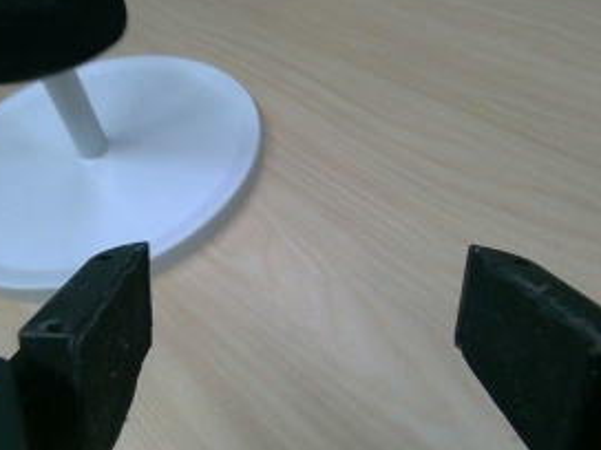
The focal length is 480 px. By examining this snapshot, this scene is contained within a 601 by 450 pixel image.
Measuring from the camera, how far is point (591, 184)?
0.27m

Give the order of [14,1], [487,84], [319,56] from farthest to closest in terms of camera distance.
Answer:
[319,56] > [487,84] > [14,1]

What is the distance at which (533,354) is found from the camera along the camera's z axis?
0.08 metres

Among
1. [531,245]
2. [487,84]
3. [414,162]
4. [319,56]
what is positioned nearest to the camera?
[531,245]

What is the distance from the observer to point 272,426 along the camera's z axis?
0.19 meters

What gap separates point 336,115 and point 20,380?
0.28 metres

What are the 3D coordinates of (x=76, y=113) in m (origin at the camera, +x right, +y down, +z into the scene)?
(-0.128, -0.064, 0.266)

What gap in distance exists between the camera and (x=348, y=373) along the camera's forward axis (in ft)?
0.67

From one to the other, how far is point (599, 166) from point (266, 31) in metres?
0.26

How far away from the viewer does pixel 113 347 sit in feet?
0.25

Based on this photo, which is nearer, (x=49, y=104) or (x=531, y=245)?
(x=531, y=245)

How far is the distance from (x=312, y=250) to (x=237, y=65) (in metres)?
0.19

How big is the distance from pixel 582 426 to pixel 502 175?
0.725 ft

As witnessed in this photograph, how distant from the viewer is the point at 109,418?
0.07 m

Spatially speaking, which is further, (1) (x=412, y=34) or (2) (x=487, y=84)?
(1) (x=412, y=34)

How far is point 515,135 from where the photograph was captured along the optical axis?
29.5 centimetres

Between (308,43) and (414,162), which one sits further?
(308,43)

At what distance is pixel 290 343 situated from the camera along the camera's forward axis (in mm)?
213

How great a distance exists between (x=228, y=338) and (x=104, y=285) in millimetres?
143

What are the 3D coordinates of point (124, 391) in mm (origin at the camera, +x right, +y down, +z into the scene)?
(-31, 29, 81)

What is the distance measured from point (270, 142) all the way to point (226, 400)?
0.17 m

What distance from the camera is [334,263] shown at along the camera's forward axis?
0.24 meters

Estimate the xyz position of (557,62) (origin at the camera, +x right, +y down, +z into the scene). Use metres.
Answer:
(0.171, -0.108, 0.339)
